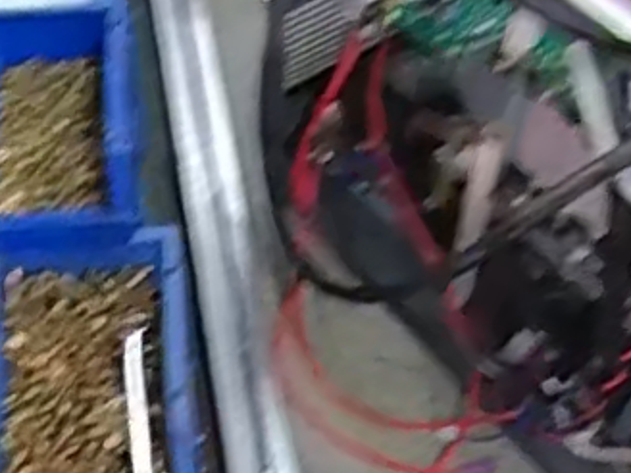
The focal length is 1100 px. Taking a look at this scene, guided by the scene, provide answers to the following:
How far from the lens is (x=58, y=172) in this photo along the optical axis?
27.43 inches

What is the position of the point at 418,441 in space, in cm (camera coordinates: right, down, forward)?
(6.6, 13.2, 70.7)

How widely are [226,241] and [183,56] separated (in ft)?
0.643

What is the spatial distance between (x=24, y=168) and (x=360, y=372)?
0.260m

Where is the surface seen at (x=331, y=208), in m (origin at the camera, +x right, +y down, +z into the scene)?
(0.012, -0.020, 0.787)

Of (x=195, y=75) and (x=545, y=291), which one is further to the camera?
(x=195, y=75)

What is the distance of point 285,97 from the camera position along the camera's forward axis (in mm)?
760

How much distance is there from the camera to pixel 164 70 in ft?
2.979

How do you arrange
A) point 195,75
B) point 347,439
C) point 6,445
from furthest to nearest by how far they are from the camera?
point 195,75 → point 347,439 → point 6,445

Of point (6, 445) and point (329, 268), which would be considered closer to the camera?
point (6, 445)

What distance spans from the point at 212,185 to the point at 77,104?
0.149 metres

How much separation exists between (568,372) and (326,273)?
6.75 inches

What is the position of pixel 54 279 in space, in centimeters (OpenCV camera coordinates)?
(-16.5, 2.7, 68.8)

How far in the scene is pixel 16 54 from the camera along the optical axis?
2.343 feet

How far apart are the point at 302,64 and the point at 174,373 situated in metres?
0.240

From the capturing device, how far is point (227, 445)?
71.1 cm

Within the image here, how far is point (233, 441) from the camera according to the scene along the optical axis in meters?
0.714

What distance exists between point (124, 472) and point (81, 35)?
291mm

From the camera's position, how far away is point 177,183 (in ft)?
2.733

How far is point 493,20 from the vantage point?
595 millimetres

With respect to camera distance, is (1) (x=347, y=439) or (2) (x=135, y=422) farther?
(1) (x=347, y=439)

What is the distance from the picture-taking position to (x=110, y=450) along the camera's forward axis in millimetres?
629

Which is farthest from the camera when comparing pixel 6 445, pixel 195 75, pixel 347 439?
pixel 195 75
